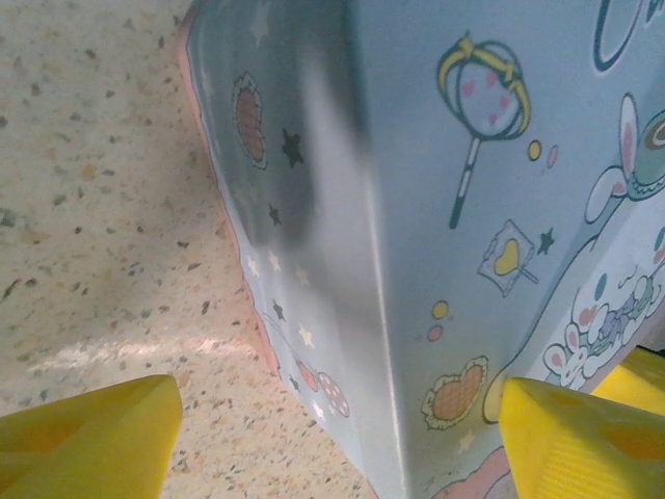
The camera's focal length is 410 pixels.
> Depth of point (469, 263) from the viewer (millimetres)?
~65 millimetres
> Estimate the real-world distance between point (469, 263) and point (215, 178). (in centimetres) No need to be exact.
~7 centimetres
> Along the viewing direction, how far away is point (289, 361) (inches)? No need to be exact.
~4 inches
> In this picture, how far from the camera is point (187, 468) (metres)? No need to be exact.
~0.14 metres
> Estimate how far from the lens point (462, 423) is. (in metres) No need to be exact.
~0.08 metres
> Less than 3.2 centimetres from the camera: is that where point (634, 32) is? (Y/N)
N
